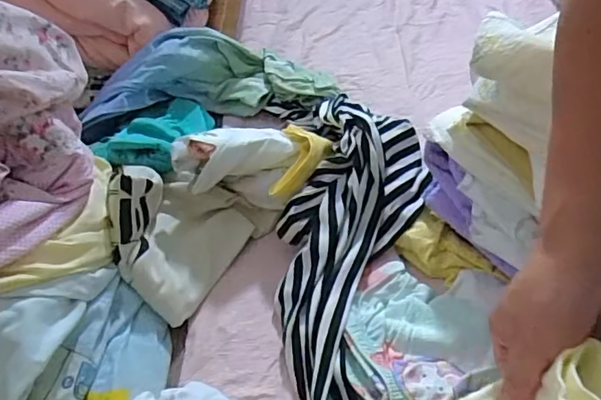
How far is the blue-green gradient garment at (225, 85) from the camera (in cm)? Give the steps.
Edge pixels: (81, 122), (333, 81)
Physical size ≈ 37.4 cm
Size in the image = √((333 - 81)² + (122 - 81)²) = 255 px
Focal length ≈ 530 px
Depth = focal length · physical size / size in the image = 530 · 37.4 / 255 = 77.7 cm
